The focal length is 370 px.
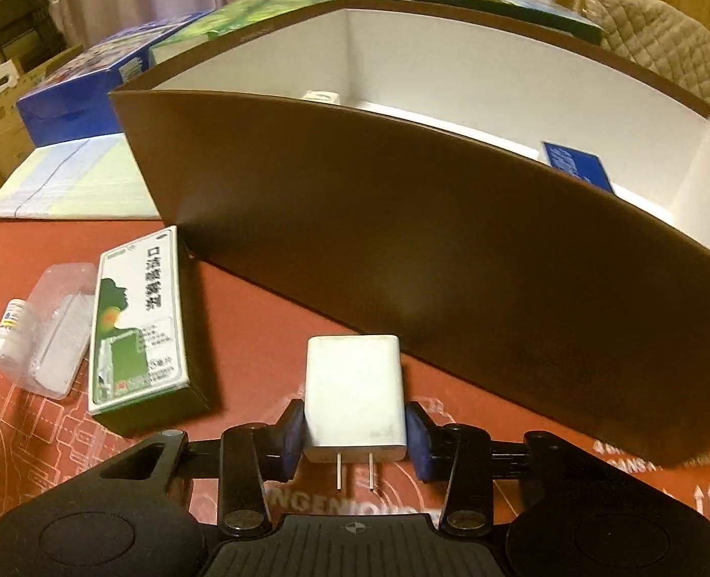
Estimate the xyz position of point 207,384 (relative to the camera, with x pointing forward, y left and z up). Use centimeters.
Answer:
(17.8, 7.5, -4.8)

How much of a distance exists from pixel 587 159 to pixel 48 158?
1.906 ft

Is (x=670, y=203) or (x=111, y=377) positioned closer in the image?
(x=111, y=377)

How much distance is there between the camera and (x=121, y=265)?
7.65 inches

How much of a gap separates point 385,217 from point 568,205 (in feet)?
0.197

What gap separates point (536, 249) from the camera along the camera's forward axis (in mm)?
101

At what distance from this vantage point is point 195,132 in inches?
5.56

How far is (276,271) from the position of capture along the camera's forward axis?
0.192 meters

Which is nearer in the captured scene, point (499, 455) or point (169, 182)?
point (499, 455)

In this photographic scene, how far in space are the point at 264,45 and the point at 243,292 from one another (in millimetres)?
180

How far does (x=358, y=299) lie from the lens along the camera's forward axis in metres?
0.171

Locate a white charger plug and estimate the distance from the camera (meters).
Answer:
(353, 395), 0.131 meters

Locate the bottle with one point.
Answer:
(8, 327)

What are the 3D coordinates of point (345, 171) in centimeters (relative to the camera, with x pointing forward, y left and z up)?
(11.9, 0.3, 3.8)

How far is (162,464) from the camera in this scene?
2.69 inches

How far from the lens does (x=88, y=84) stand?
31.9 cm

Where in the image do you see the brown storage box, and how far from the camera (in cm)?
(407, 232), 12.5 cm

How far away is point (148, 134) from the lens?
0.523 ft

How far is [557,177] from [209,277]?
0.200 metres

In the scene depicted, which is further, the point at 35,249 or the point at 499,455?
the point at 35,249
